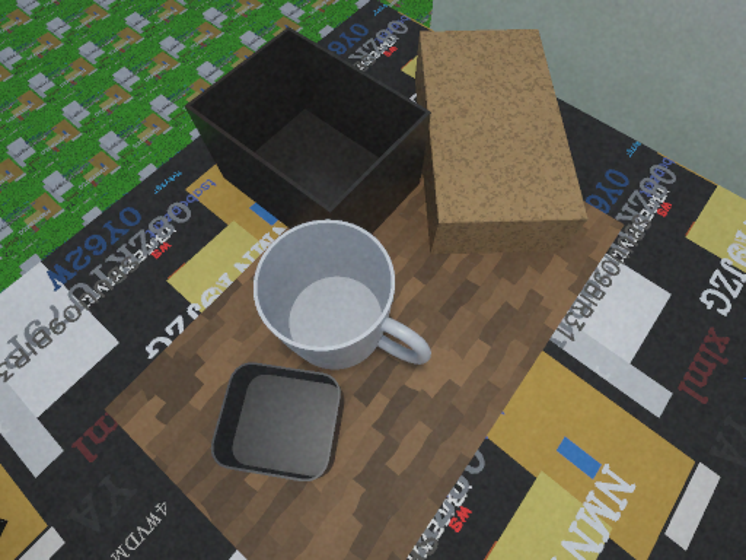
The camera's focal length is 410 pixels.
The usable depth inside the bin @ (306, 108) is 9 centimeters.
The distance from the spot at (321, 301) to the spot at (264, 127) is 19 centimeters.
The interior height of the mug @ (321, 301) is 8 centimeters.
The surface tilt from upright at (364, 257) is 3°.
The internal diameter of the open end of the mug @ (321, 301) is 9 centimeters.
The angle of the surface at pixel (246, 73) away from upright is 1°.
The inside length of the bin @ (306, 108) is 15 centimeters.
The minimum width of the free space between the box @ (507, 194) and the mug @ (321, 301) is 6 centimeters.
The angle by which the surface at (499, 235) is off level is 90°.
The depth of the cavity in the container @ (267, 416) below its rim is 4 centimeters.
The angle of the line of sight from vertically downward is 23°.
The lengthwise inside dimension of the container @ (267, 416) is 8 centimeters.
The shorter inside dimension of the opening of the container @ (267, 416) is 7 centimeters.
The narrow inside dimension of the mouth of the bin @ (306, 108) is 11 centimeters.
